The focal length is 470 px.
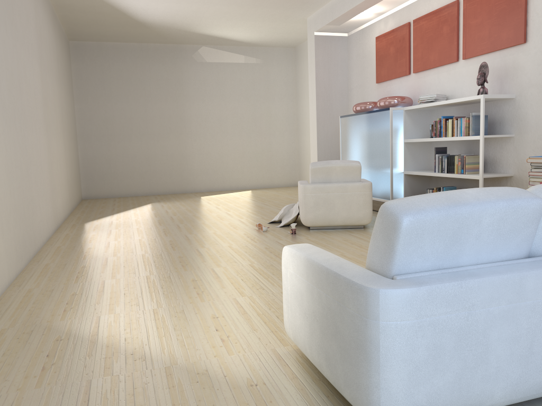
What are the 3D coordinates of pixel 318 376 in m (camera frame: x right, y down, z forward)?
(0.22, 0.79, 2.14)

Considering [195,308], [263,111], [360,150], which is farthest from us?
[263,111]

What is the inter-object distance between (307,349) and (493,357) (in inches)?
30.1

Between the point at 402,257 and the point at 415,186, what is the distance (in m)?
5.67

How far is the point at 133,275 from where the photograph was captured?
4015mm

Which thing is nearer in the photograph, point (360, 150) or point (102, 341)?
point (102, 341)

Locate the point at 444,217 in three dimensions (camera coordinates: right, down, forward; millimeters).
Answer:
(600, 50, 1626)

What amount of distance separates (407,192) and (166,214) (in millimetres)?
3892

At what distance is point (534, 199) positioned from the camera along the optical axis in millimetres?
1754

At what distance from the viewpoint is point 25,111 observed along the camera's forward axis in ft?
16.4

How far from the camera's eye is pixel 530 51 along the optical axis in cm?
523

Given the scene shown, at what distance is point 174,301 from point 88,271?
1338 millimetres

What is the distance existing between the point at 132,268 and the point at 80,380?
2.13 metres

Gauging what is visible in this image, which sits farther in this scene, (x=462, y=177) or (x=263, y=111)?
(x=263, y=111)

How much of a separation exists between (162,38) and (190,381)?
32.3 feet

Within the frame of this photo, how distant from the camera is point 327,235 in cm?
548

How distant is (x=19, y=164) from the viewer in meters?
4.52

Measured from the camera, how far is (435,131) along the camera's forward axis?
6.29m

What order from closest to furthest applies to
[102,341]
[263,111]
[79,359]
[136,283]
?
[79,359]
[102,341]
[136,283]
[263,111]

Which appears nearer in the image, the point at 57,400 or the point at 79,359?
the point at 57,400

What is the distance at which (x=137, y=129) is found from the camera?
439 inches

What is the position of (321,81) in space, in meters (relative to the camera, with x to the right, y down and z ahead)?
(0.98, -2.39, 9.21)

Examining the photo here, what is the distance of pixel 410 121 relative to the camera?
688cm
